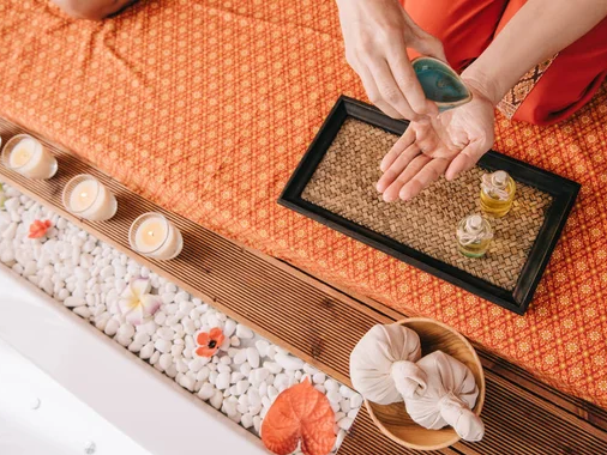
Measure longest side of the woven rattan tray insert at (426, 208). Around 28.4 cm, longest side.
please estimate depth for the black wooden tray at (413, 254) I'd say 68.2 cm.
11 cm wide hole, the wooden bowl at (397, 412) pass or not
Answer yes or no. no
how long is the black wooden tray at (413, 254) Probably 32.3 cm.
